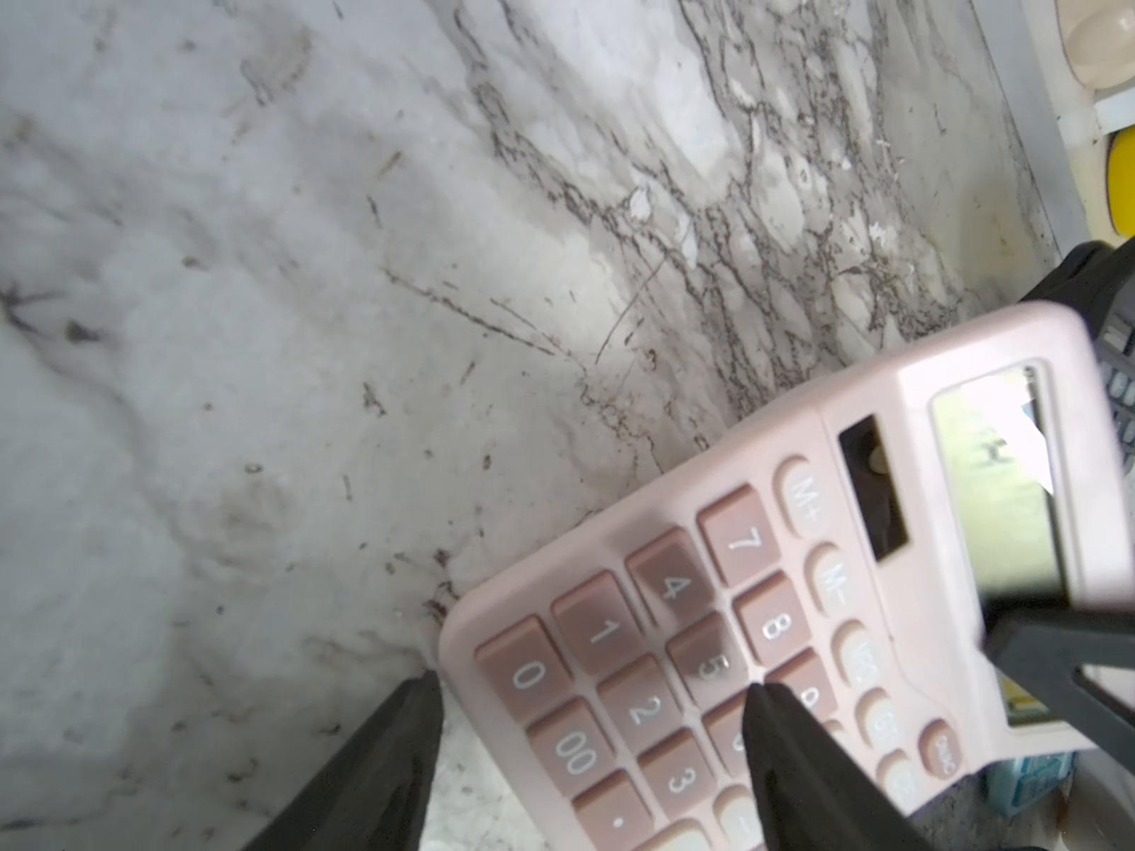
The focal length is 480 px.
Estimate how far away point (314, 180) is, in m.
0.088
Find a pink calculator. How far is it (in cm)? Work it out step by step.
Location: (912, 501)
Opposite edges: (481, 736), (1124, 499)
Span in the image = sqrt((1124 - 481)**2 + (736 - 499)**2) = 685 px
Physical span ~ 14.0 cm
Depth = focal length * physical span / span in the image = 480 * 14.0 / 685 = 9.8 cm
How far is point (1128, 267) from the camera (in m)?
0.179
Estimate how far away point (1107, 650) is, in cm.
9.4
